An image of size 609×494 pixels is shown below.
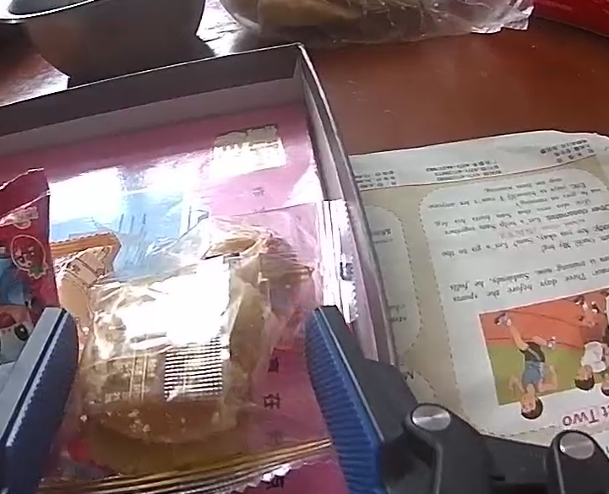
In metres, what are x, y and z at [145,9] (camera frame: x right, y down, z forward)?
(-0.092, -0.143, 0.278)

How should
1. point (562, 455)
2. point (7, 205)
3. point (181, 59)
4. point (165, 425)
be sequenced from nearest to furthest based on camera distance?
point (562, 455), point (165, 425), point (7, 205), point (181, 59)

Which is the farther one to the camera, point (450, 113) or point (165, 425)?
point (450, 113)

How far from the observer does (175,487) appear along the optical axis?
0.323 feet

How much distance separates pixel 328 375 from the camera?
0.103 metres

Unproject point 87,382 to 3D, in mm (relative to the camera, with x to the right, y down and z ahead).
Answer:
(-46, 31, 105)

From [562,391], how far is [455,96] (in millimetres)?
172

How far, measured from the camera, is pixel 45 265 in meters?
0.126

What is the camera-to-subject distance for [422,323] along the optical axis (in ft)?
0.582

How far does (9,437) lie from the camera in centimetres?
6.9

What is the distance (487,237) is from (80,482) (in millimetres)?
166

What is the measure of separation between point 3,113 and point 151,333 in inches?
8.25

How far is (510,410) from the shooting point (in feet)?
0.494

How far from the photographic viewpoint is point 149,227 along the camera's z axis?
0.210 m

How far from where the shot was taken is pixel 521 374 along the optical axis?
0.159 m

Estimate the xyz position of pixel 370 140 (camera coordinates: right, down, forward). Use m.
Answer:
(0.033, -0.051, 0.250)

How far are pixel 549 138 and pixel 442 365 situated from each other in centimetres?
13.4

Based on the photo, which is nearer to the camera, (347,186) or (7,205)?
(7,205)

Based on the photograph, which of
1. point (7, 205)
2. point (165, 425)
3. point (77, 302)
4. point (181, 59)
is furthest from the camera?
point (181, 59)

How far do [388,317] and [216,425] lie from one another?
0.054 m

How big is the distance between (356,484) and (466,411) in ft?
0.266

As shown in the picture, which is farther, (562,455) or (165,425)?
(165,425)

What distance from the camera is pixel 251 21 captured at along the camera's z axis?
33.1 centimetres
